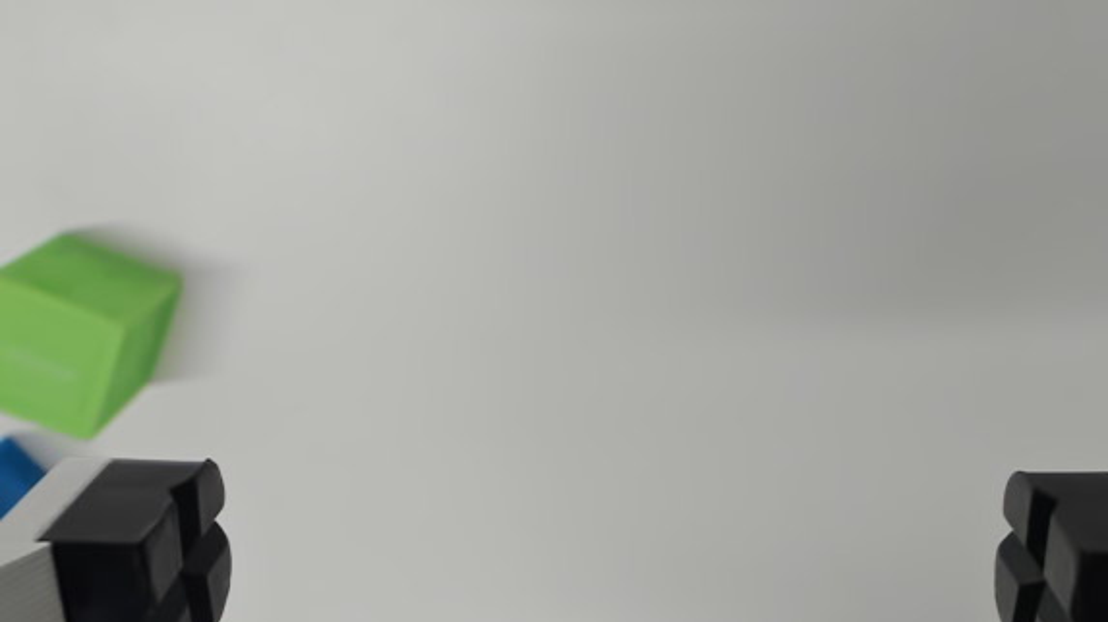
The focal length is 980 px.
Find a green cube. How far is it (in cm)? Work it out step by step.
Position in the image: (87, 310)
Edges: (41, 423), (103, 246)
Apparent size = √((103 - 41)² + (423 - 246)²) = 188 px
Actual size ≈ 7.5 cm
Distance = focal length × actual size / apparent size = 980 × 7.5 / 188 = 39.1 cm
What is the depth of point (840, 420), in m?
0.45
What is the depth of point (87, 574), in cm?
8.9
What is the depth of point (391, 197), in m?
0.41
